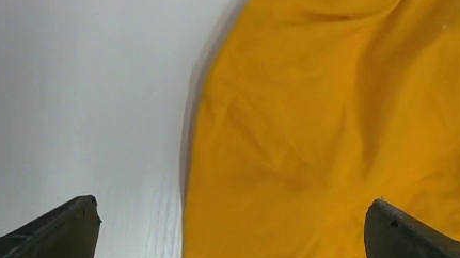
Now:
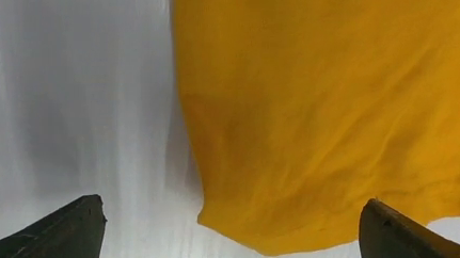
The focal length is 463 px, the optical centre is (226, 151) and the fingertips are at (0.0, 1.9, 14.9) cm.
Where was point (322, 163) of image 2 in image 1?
out of view
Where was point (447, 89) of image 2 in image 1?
out of view
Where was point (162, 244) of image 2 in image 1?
out of view
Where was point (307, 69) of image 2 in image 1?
[251, 248]
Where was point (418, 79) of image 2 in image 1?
[315, 257]
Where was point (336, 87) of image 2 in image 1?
out of view
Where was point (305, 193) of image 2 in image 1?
out of view
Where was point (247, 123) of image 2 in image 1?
out of view
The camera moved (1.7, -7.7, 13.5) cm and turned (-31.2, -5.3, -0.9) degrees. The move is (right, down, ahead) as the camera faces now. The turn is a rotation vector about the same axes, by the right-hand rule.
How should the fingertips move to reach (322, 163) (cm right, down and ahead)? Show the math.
In image 1: out of view, so can't triangulate
Estimated depth ≈ 19.2 cm
Right of the camera = (x − centre x) × depth / focal length = (322 − 226) × 19.2 / 463 = 4.0 cm
Down from the camera = (y − centre y) × depth / focal length = (163 − 151) × 19.2 / 463 = 0.5 cm
Offset = (right, down, depth) − fingertips = (4.0, 0.5, 19.2) − (0.0, 1.9, 14.9) = (4.0, -1.4, 4.3) cm
Between the fingers? no
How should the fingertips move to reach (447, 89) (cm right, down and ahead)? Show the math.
In image 1: out of view, so can't triangulate
Estimated depth ≈ 19.9 cm
Right of the camera = (x − centre x) × depth / focal length = (447 − 226) × 19.9 / 463 = 9.5 cm
Down from the camera = (y − centre y) × depth / focal length = (89 − 151) × 19.9 / 463 = -2.7 cm
Offset = (right, down, depth) − fingertips = (9.5, -2.7, 19.9) − (0.0, 1.9, 14.9) = (9.5, -4.6, 5.0) cm
Between the fingers? no
